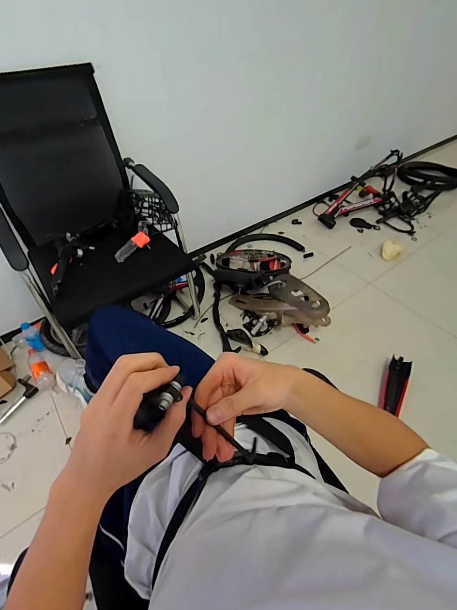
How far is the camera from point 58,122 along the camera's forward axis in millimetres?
1005

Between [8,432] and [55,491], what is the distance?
1089 mm

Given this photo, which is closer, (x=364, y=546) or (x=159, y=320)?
(x=364, y=546)

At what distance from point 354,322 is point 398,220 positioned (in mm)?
777

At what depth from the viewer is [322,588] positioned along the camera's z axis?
236 millimetres

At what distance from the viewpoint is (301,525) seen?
0.31 m

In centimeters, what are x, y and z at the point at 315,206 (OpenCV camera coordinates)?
(61.8, -69.8, 209.0)

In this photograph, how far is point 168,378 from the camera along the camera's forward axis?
25.0 centimetres

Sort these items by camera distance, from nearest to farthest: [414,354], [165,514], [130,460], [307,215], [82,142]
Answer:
[130,460] < [165,514] < [82,142] < [414,354] < [307,215]

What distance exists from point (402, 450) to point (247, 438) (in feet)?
0.71

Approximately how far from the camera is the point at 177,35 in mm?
1173

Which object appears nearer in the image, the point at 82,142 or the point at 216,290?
the point at 82,142

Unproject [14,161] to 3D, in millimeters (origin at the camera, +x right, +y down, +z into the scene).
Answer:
(-715, -478, 981)

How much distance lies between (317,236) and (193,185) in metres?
0.83

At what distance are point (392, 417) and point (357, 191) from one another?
6.752 feet

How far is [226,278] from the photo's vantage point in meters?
1.49

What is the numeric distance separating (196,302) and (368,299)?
1017 mm

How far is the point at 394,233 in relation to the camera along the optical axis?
1898 mm

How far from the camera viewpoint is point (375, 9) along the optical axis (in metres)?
1.42

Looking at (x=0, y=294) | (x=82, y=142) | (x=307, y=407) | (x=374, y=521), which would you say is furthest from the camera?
(x=0, y=294)

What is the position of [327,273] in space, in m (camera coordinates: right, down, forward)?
(0.595, -0.187, 1.757)

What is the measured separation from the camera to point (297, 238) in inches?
74.05

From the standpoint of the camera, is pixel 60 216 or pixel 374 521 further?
pixel 60 216
